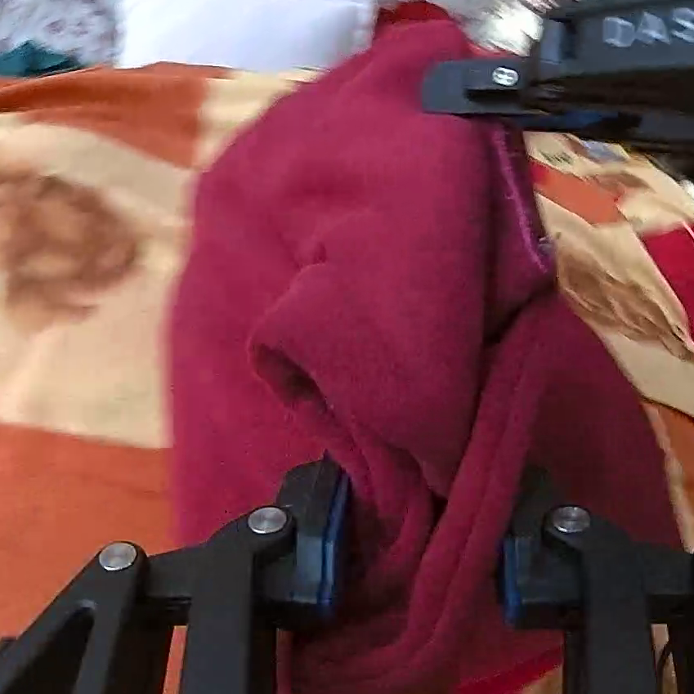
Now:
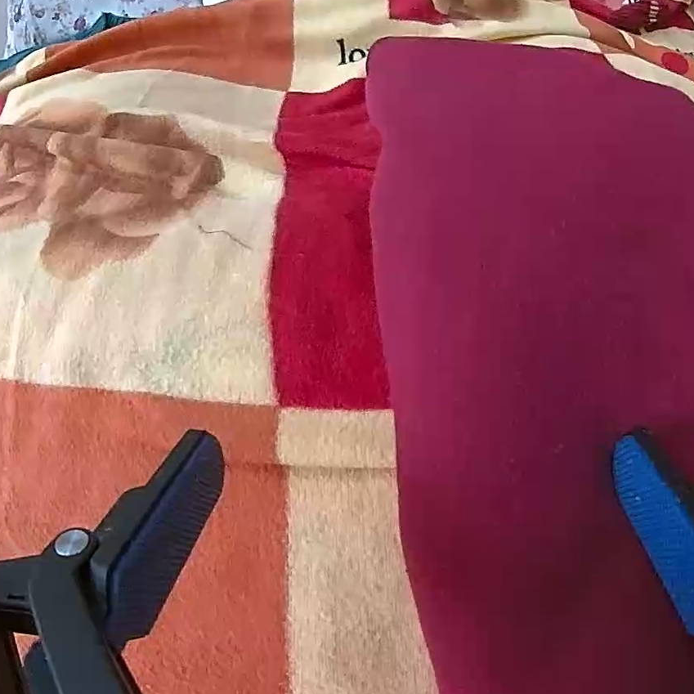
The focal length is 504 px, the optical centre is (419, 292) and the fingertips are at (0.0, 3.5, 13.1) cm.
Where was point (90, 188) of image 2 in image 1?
[30, 245]
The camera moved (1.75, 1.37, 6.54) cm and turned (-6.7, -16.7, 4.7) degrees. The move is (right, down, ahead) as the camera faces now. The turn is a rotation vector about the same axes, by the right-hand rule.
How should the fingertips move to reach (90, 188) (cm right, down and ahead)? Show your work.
Match in image 1: (30, 245)
Lens distortion: too large to triangulate
Depth by eye: about 22.3 cm
Right of the camera: about -17.5 cm
Down from the camera: about -5.6 cm
From the fingertips = (right, down, depth) - fingertips = (-17.5, -5.6, 22.3) - (0.0, 3.5, 13.1) = (-17.5, -9.1, 9.2) cm
Between the fingers? no
